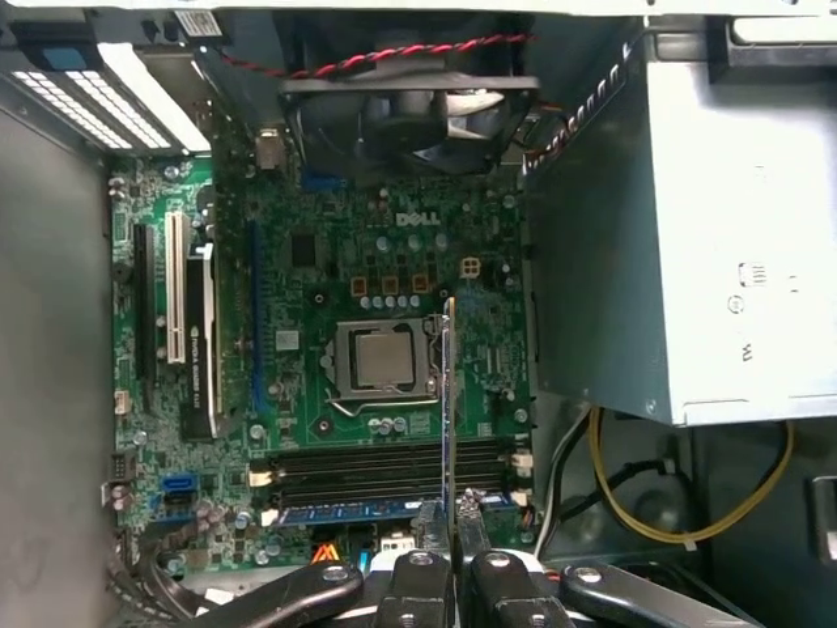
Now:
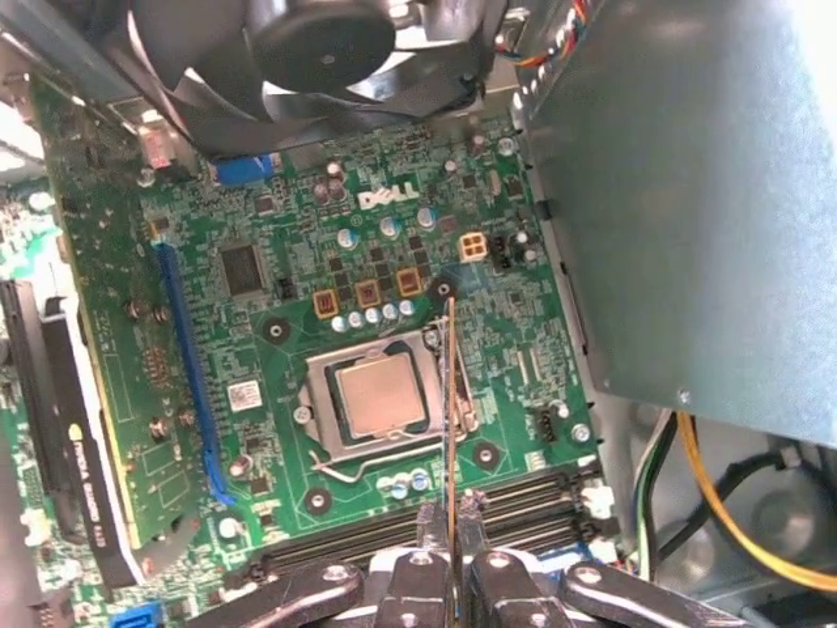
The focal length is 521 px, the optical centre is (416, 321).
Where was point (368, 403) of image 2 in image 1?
[374, 363]
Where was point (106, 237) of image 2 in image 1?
[230, 211]
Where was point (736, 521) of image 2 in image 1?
[621, 505]
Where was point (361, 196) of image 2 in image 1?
[399, 216]
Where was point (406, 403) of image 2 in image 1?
[401, 368]
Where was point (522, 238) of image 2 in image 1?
[506, 269]
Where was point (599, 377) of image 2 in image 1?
[542, 379]
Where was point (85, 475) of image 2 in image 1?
[195, 360]
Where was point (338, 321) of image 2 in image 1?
[365, 300]
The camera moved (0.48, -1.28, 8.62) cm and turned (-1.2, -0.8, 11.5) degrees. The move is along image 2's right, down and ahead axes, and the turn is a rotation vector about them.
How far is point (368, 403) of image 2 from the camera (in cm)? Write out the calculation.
Match in image 1: (374, 363)
Lens distortion: small
Without the rotation = (374, 363) rotated by (1.2, 0.8, -11.5) degrees = (389, 359)
Parallax in y = 359 - 403 = -44 px
Pixels from centre = 359 - 321 = 38 px
Depth = (focal length × move down - pixels from centre × move ahead) / parallax = (521 × (-1.28) - 38 × 8.62) / (-44) = (-666.88 - 327.56) / (-44) = -994.44 / (-44) = 22.6 cm
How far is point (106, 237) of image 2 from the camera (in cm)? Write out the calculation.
Match in image 1: (230, 211)
Lens distortion: small
Without the rotation = (230, 211) rotated by (1.2, 0.8, -11.5) degrees = (218, 239)
Parallax in x = 218 - 106 = 112 px
Pixels from centre = 218 - 416 = -198 px
Depth = (focal length × move right - pixels from centre × move ahead) / parallax = (521 × 0.48 - (-198) × 8.62) / 112 = (250.08 - (-1706.76)) / 112 = 1956.84 / 112 = 17.5 cm
